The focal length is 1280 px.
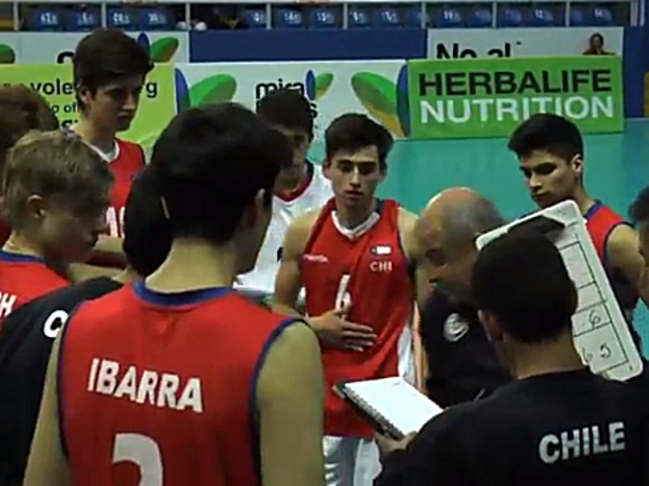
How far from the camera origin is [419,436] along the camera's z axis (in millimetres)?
2588

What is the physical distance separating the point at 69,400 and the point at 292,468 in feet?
1.45

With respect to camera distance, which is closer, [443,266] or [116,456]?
[116,456]

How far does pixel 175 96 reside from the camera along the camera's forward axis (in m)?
17.7

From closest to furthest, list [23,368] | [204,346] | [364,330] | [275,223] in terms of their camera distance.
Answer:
[204,346] < [23,368] < [364,330] < [275,223]

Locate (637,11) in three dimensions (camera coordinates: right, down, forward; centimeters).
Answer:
(635, -470, 2596)

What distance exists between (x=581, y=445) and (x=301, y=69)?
54.5ft

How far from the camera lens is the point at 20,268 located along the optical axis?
3.09m

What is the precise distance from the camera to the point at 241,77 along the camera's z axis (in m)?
18.3

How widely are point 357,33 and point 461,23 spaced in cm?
316

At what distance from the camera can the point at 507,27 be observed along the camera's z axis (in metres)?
24.7

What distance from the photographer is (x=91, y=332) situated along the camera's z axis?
2.32m

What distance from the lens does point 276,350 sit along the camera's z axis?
2.17m

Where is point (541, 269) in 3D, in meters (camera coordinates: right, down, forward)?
(0.43, 0.05, 2.56)

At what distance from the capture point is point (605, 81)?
20.4 m

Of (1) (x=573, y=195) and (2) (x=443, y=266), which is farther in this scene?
(1) (x=573, y=195)

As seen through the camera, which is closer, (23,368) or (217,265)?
(217,265)

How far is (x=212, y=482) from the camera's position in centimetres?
224

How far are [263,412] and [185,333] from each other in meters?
0.20

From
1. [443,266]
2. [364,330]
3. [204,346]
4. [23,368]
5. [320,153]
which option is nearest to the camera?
[204,346]

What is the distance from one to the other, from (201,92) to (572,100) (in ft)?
19.9

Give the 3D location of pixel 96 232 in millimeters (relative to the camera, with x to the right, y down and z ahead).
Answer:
(-551, -26, 3107)

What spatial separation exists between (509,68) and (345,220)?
616 inches
